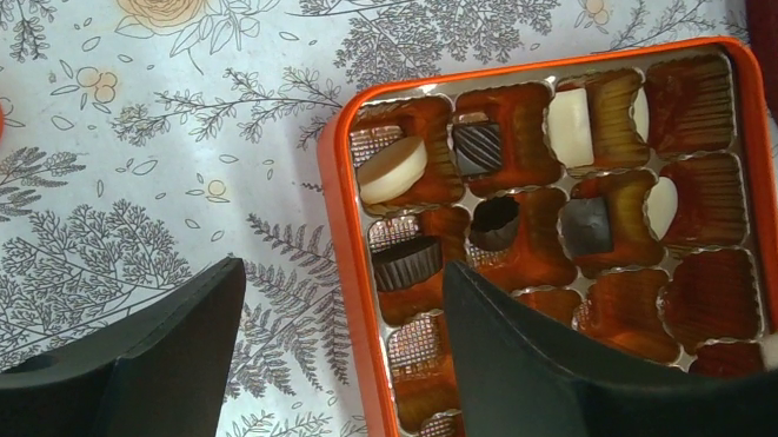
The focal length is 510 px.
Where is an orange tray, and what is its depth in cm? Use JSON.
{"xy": [624, 298], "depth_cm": 24.1}
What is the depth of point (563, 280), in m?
0.213
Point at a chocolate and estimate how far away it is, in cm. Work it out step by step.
Pixel: (409, 262)
Edges: (401, 243), (415, 283)
Size in the image = sqrt((415 - 401)^2 + (283 - 243)^2) = 42 px
Actual size: about 1.9 cm
Depth = focal length * actual size / size in the image = 510 * 1.9 / 42 = 23.1 cm
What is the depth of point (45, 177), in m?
0.214
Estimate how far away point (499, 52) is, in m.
0.250
